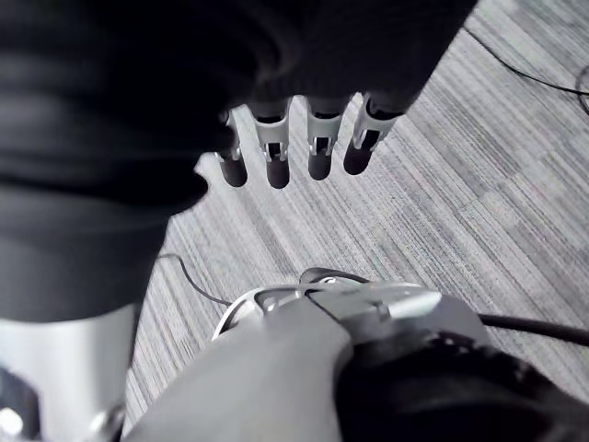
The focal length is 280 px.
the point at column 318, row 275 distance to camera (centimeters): 60.5
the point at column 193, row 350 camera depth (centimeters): 63.4
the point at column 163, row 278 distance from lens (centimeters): 67.4
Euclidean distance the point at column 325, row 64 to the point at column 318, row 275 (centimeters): 55.3
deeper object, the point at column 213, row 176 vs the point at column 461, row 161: point at column 213, row 176
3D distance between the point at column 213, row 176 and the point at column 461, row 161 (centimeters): 57.0
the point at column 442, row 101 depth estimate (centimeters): 62.5
